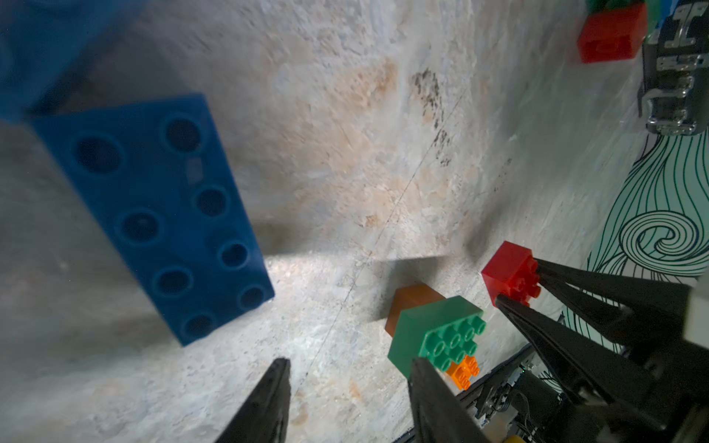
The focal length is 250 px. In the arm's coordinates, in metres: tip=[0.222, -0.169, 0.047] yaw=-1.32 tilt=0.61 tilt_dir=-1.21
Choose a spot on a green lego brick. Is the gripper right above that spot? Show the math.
Green lego brick: pixel (439, 328)
Spot straight below the gripper: (304, 305)
Error right in the picture ≈ 0.062 m
Error up in the picture ≈ -0.018 m
Picture right, in the arm's axes = (cos(yaw), sin(yaw)) = (cos(-1.32), sin(-1.32)) = (0.248, -0.969)
Picture up, in the arm's axes = (-sin(yaw), cos(yaw)) = (0.969, 0.248)
Move = error right * picture right + error up * picture up = 0.062 * (0.248, -0.969) + (-0.018) * (0.969, 0.248) = (-0.002, -0.065) m
Target = tip + move = (0.222, -0.169) + (-0.002, -0.065) = (0.220, -0.234) m
Distance to move = sqrt((-0.002)^2 + (-0.065)^2) = 0.065 m
Lined up (within 0.02 m)? 0.065 >= 0.02, so no
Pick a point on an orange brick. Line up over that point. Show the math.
Orange brick: pixel (412, 296)
Spot straight below the gripper: (304, 305)
Error right in the picture ≈ 0.072 m
Error up in the picture ≈ -0.022 m (measured in the arm's xy plane; from this camera angle, the point appears above the landing spot)
Picture right, in the arm's axes = (cos(yaw), sin(yaw)) = (cos(-1.32), sin(-1.32)) = (0.248, -0.969)
Picture up, in the arm's axes = (-sin(yaw), cos(yaw)) = (0.969, 0.248)
Move = error right * picture right + error up * picture up = 0.072 * (0.248, -0.969) + (-0.022) * (0.969, 0.248) = (-0.003, -0.075) m
Target = tip + move = (0.222, -0.169) + (-0.003, -0.075) = (0.219, -0.244) m
Distance to move = sqrt((-0.003)^2 + (-0.075)^2) = 0.075 m
Lined up before the move (within 0.02 m)? 0.075 >= 0.02, so no
